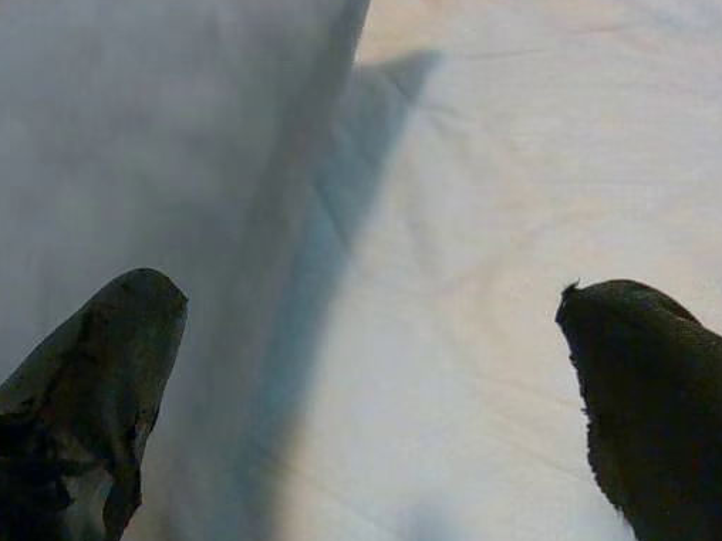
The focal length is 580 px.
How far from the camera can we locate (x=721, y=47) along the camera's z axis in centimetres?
34.2

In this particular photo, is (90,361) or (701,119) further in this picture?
(701,119)

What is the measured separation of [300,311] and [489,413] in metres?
0.108

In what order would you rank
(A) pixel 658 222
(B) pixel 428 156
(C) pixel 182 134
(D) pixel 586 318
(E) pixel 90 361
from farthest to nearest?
(B) pixel 428 156, (A) pixel 658 222, (C) pixel 182 134, (D) pixel 586 318, (E) pixel 90 361

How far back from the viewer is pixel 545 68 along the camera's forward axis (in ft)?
1.223

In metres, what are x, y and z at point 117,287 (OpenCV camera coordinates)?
(-0.037, 0.003, 0.087)

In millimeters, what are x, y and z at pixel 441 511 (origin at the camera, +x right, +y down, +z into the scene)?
(31, 95, 235)

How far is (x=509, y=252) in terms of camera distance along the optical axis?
297mm

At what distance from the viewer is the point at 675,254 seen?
0.273 metres

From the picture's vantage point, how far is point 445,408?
258mm

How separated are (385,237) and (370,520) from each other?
0.476ft

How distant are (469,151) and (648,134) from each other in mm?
94

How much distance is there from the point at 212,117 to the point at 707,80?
270 millimetres

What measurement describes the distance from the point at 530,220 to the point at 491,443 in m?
0.119

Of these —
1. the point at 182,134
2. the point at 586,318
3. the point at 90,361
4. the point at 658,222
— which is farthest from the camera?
the point at 658,222

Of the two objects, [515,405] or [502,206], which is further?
[502,206]

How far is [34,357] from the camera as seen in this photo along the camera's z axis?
0.071m

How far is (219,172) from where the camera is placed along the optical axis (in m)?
0.242

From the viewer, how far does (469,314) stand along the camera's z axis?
0.282 metres

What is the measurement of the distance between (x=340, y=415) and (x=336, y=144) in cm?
18.7

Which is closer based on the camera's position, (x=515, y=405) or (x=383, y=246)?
(x=515, y=405)

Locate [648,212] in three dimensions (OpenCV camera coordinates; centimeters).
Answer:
(13.8, -2.8, 29.0)

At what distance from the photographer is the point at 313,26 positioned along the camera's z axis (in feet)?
0.980
